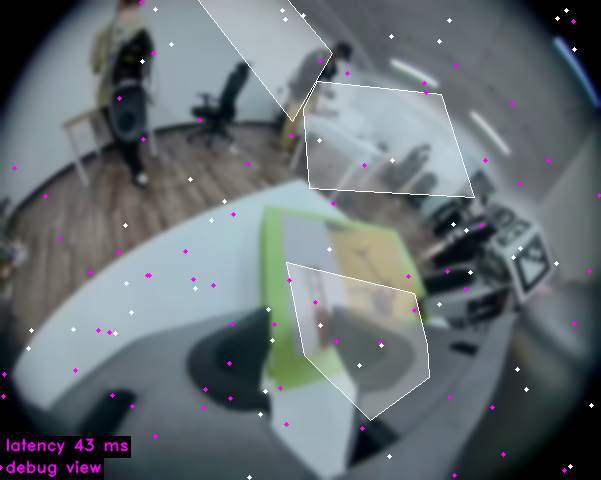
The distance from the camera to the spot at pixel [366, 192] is 7.9 feet.
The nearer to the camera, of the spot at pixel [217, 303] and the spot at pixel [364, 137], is the spot at pixel [217, 303].
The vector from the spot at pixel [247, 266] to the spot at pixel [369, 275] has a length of 0.4 feet.
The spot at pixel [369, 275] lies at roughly 0.4 feet from the camera.
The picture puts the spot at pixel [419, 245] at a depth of 7.0 feet.
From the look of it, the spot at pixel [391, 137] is 10.7 feet from the camera.
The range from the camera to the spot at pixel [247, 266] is 0.5 feet.
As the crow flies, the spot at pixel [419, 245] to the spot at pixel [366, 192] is 4.5 feet.
